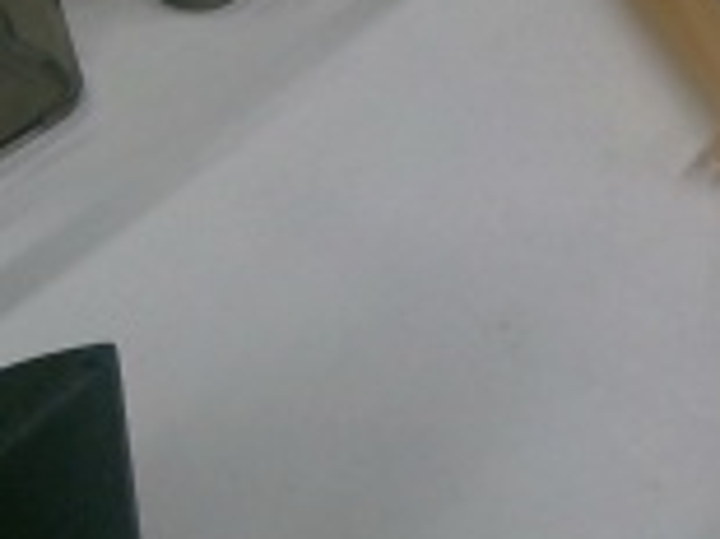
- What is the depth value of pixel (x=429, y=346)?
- 17.9 centimeters.
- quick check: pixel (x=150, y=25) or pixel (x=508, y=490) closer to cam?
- Pixel (x=508, y=490).
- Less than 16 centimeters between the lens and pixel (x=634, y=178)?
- No.
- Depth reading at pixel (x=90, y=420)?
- 8.4 centimeters.
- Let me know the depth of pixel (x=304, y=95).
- 22.2 centimeters.
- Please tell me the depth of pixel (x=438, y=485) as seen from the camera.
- 16.2 centimeters.
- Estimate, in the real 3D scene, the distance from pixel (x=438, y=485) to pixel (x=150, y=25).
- 13.0 centimeters.
